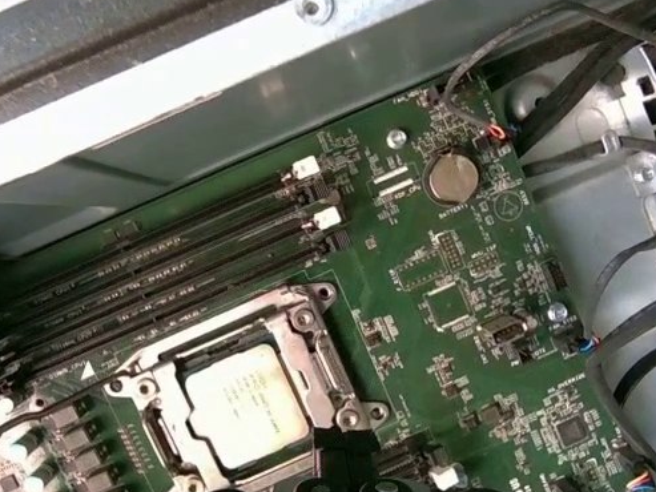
Point (266, 55) to the faintly printed cpu at pixel (240, 403), how far?
Answer: 0.170m
Point (421, 79) to point (482, 196), how far?
Answer: 0.054m
Point (41, 366) to point (426, 229), how far?
Answer: 0.167m
Point (33, 391) to point (379, 366), how far?
Answer: 0.143m
What is the depth value of the faintly printed cpu at pixel (240, 403)?
Answer: 0.210m
